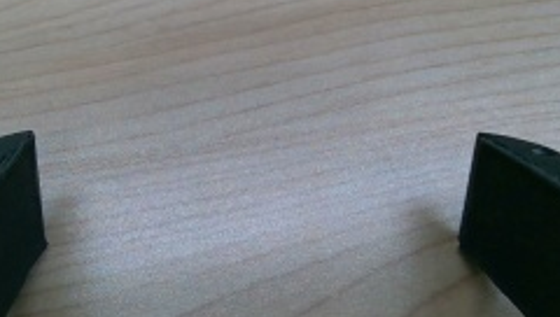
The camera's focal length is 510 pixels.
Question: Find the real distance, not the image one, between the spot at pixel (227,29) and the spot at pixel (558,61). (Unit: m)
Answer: 0.088 m.

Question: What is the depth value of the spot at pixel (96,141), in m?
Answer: 0.115 m.

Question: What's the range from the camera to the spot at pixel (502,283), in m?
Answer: 0.092 m.

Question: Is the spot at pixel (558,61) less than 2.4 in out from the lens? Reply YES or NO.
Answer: NO.

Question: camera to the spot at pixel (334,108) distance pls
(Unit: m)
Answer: 0.128 m.

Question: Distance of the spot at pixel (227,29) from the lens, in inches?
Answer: 5.3 in.

